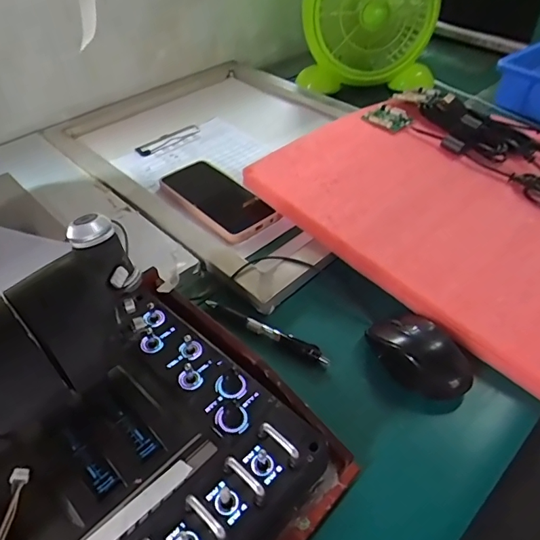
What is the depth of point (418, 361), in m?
0.399
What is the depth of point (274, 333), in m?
0.446
